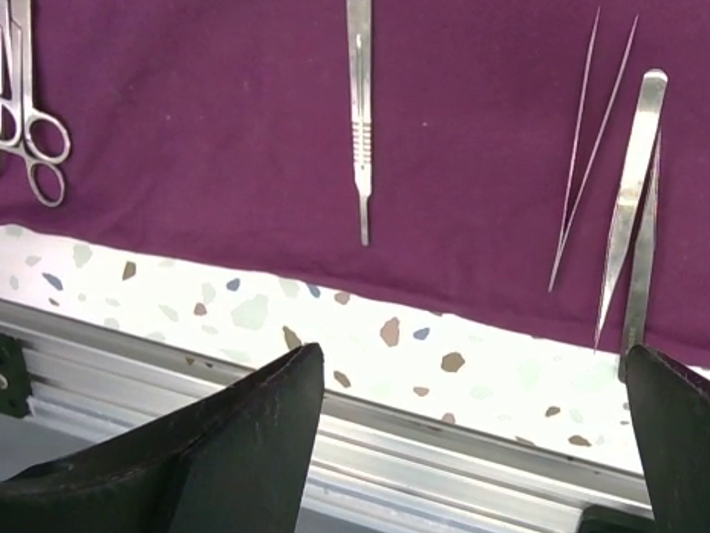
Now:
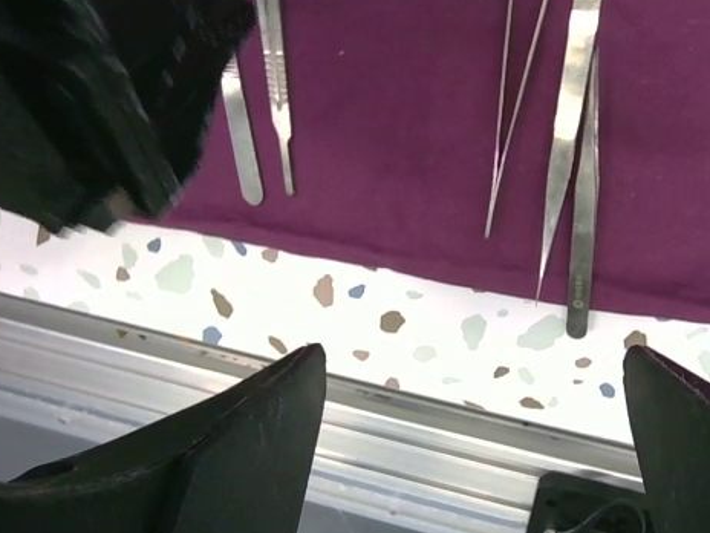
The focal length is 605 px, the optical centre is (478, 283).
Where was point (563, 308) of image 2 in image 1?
[617, 356]
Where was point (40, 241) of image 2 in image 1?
[126, 276]
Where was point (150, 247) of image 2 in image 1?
[229, 286]
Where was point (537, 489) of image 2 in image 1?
[581, 521]
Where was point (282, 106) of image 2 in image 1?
[365, 167]
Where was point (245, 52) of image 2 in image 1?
[336, 120]
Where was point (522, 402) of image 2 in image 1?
[571, 439]
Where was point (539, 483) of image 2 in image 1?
[582, 515]
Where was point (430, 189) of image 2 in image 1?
[498, 245]
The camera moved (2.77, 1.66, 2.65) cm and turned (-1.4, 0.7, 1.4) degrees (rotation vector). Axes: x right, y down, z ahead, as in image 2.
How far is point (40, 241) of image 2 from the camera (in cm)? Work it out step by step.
Same point in image 1: (126, 276)
Lens distortion: too large to triangulate
Depth ~ 34.9 cm
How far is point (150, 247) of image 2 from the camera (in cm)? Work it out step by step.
Same point in image 1: (229, 286)
Lens distortion: small
Without the rotation = (229, 286) rotated by (1.4, -0.7, -1.4) degrees = (220, 277)
Disparity in x = 220 - 150 = 70 px
Pixels from centre = 220 - 478 = -258 px
Depth = (focal length * move right - pixels from centre * move ahead) / disparity = (605 * 2.77 - (-258) * 2.65) / 70 = (1675.85 - (-683.7)) / 70 = 2359.55 / 70 = 33.7 cm
